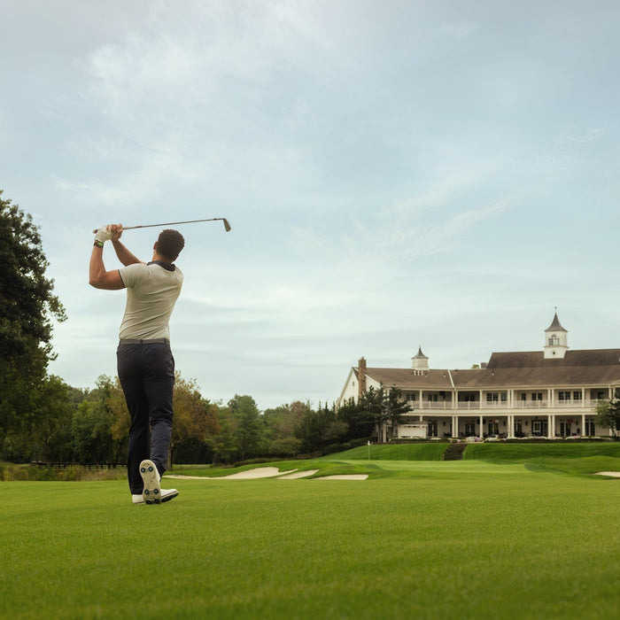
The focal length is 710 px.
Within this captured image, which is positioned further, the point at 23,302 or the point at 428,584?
the point at 23,302

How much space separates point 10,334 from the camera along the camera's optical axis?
29516mm

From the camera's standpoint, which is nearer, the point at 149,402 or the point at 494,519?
the point at 494,519

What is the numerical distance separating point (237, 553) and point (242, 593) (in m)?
0.89

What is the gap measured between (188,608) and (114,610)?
0.25 m

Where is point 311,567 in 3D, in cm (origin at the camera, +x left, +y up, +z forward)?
(-1, -110, 303)

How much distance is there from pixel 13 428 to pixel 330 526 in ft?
114

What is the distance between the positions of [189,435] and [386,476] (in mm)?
39788

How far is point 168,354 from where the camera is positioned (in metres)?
6.63

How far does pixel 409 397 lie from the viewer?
79.9 metres

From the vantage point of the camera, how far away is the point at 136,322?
21.6 ft

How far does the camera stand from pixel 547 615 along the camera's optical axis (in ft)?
7.32

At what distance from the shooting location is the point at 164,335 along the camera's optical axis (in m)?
6.63

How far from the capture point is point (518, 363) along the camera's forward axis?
79.7 metres

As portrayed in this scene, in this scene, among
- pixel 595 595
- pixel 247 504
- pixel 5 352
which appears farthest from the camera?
pixel 5 352

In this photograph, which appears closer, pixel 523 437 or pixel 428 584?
pixel 428 584

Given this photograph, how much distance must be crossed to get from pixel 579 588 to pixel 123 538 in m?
2.53

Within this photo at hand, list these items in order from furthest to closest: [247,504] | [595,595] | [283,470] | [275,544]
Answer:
[283,470] → [247,504] → [275,544] → [595,595]

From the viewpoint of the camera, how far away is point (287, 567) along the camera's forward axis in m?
3.05

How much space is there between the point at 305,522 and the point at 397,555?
1.56 m

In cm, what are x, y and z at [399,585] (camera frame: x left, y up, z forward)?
(-34, -103, 264)

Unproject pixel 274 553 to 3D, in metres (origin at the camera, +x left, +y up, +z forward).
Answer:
(0.17, -1.17, 3.41)

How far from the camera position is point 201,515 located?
5254mm
